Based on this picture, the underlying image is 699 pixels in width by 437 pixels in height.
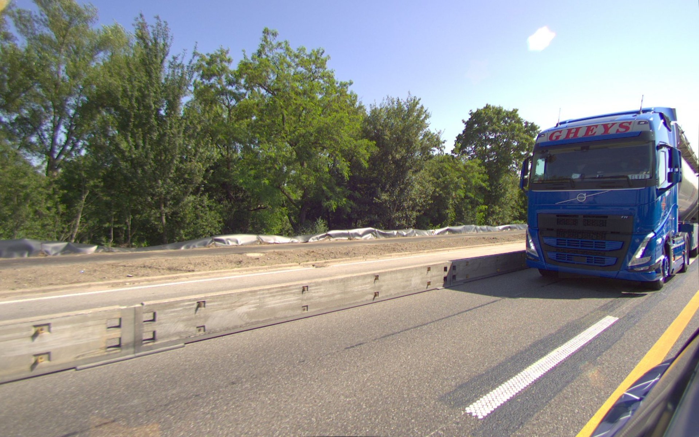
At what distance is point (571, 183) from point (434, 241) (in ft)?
30.2

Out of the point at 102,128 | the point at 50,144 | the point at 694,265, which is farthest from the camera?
the point at 50,144

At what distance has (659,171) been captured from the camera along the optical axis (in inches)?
269

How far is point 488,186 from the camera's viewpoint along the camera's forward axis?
2954cm

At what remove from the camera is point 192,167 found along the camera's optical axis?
14.5 metres

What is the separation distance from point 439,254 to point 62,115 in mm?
31875

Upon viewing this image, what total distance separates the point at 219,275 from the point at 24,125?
127 feet

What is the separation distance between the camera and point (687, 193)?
33.1 feet

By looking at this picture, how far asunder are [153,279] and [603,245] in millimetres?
9566

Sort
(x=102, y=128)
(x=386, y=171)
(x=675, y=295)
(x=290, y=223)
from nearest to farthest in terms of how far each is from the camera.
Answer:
(x=675, y=295), (x=102, y=128), (x=290, y=223), (x=386, y=171)

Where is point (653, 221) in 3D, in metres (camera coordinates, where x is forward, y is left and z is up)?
(6.84, -5.85, -0.13)

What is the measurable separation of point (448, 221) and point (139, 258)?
72.1 feet

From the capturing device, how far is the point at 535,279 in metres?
8.32

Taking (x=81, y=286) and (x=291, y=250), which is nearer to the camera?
(x=81, y=286)

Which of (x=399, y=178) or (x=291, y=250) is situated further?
(x=399, y=178)

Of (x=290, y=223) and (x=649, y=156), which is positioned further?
(x=290, y=223)

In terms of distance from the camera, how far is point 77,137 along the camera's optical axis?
34.5m

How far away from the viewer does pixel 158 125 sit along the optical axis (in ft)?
48.8

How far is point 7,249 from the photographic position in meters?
10.4

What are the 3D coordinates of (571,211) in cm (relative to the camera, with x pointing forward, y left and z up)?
(781, -489, 6)

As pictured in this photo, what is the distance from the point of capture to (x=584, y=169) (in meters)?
8.98

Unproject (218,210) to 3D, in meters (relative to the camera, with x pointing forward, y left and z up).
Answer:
(16.87, 5.92, 0.16)

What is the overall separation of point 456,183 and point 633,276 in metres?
18.4
